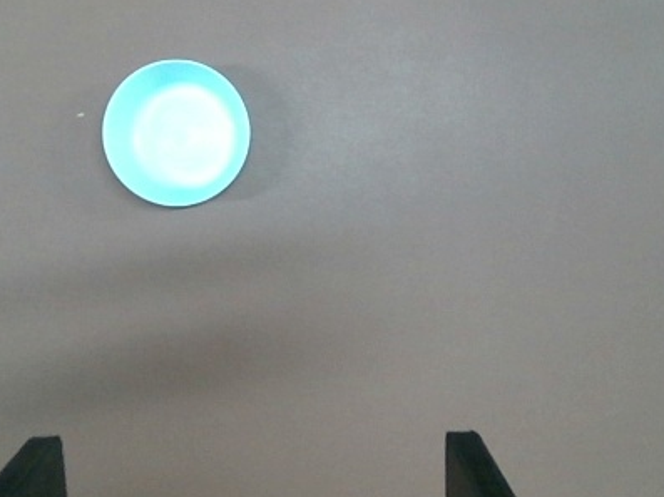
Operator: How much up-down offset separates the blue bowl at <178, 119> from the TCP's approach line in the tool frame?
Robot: 3.6 inches up.
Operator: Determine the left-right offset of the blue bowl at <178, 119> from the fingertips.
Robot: 3.6 inches left.
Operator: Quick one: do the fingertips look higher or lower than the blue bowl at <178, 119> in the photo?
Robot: Lower.
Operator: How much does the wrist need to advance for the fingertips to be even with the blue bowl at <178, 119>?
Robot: 16.6 inches.
